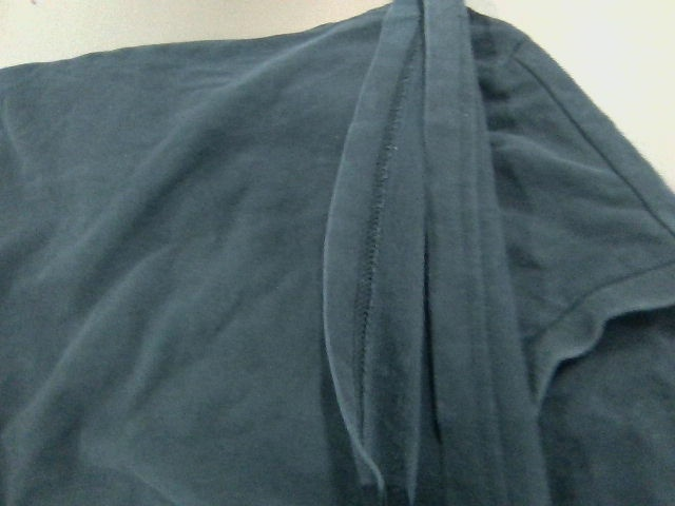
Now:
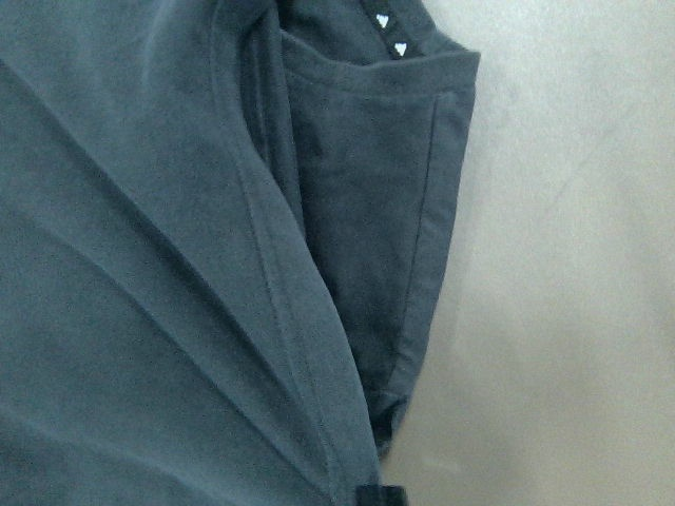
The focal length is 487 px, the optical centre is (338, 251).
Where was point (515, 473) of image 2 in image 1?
out of view
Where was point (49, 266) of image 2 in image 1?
out of view
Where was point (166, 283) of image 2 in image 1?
out of view
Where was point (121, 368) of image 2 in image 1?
out of view
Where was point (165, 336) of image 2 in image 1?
out of view
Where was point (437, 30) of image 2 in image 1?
out of view
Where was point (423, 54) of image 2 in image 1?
out of view
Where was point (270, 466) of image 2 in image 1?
out of view
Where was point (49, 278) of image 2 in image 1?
out of view
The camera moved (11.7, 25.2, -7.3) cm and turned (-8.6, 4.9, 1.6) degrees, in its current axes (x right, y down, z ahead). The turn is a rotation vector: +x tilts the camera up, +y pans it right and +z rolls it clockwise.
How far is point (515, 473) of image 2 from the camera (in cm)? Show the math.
Match in image 1: out of view, so can't triangulate
Depth by eye: about 18.6 cm
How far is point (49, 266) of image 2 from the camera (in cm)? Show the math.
Match in image 1: out of view, so can't triangulate
Depth by eye: about 21.7 cm
